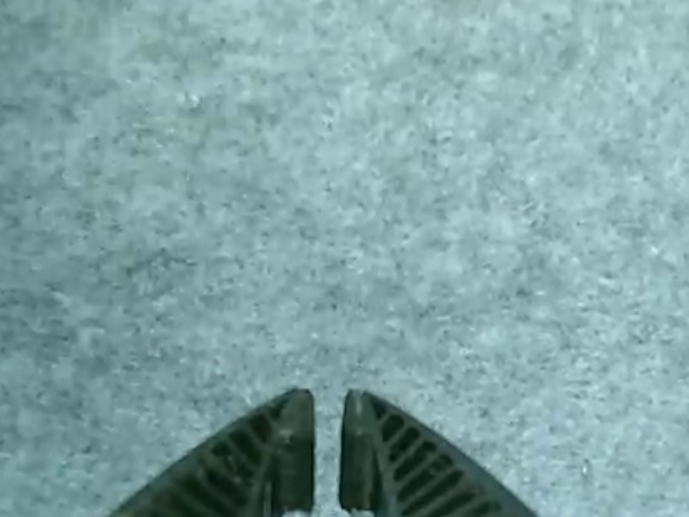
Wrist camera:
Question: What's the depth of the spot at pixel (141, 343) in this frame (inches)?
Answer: 6.1 in.

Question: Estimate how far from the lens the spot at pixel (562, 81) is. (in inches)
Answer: 6.6 in.

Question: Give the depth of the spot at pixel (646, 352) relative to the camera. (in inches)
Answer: 6.6 in.

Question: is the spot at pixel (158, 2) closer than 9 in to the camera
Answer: Yes.

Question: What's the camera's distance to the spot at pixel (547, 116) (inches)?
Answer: 6.6 in.

